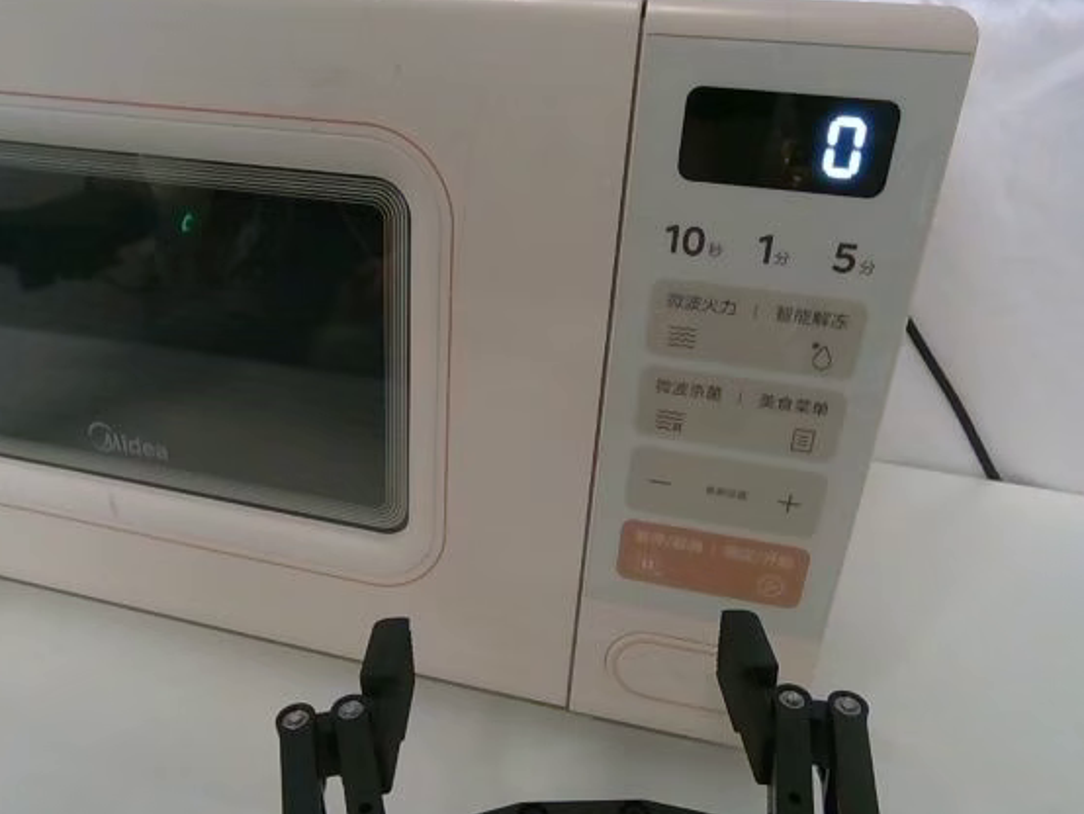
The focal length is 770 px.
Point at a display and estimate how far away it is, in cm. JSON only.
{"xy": [789, 143], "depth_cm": 19.7}
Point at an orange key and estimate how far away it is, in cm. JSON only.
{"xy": [715, 570], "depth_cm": 24.7}
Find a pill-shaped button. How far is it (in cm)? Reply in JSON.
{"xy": [677, 660], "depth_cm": 26.2}
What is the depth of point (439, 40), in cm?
20.7
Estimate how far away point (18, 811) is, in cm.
24.8
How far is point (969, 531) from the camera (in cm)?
45.0
